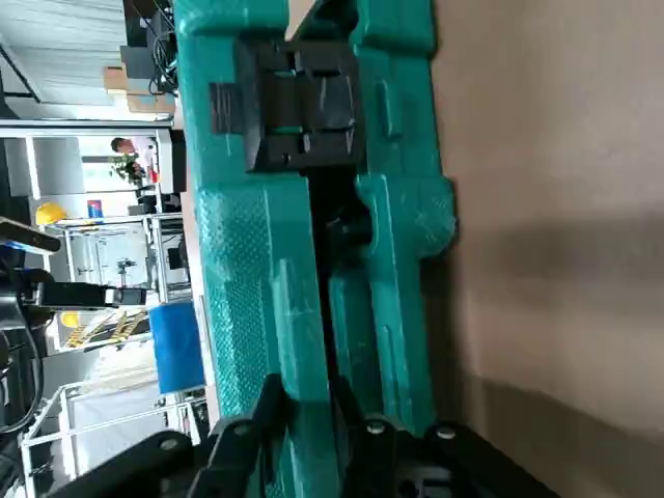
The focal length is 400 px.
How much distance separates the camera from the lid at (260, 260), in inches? 5.4 inches
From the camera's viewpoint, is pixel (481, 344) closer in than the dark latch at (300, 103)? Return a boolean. false
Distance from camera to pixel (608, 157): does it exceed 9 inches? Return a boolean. false
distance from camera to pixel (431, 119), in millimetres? 167 millimetres
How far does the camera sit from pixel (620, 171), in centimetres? 10.9 centimetres
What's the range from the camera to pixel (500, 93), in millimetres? 142 millimetres
